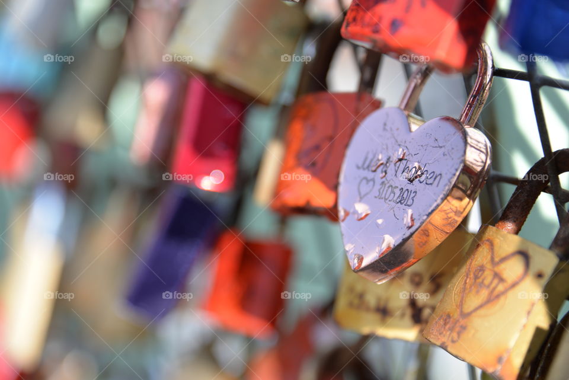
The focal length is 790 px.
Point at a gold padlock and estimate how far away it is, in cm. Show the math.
Position in the image: (400, 293)
Endpoints: (342, 326), (473, 235)
Size in the image = sqrt((473 - 342)^2 + (326 - 235)^2) = 160 px
Real size: about 4.1 cm
Distance = focal length * real size / size in the image = 790 * 4.1 / 160 = 20.2 cm
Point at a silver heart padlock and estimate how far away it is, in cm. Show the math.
Position in the image: (411, 178)
Endpoints: (357, 272), (489, 48)
Size in the image = sqrt((489 - 357)^2 + (272 - 48)^2) = 260 px
Real size: about 5.8 cm
Distance = focal length * real size / size in the image = 790 * 5.8 / 260 = 17.6 cm
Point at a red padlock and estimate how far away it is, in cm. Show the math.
Position in the image: (321, 134)
Endpoints: (298, 212), (339, 24)
Size in the image = sqrt((339 - 298)^2 + (212 - 24)^2) = 192 px
Real size: about 5.4 cm
Distance = focal length * real size / size in the image = 790 * 5.4 / 192 = 22.2 cm
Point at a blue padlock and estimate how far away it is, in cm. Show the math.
Position in the image: (172, 253)
Endpoints: (143, 315), (197, 197)
Size in the image = sqrt((197 - 143)^2 + (315 - 197)^2) = 130 px
Real size: about 4.4 cm
Distance = focal length * real size / size in the image = 790 * 4.4 / 130 = 26.7 cm
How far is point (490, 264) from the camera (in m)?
0.170
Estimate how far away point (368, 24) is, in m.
0.197
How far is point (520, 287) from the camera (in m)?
0.167
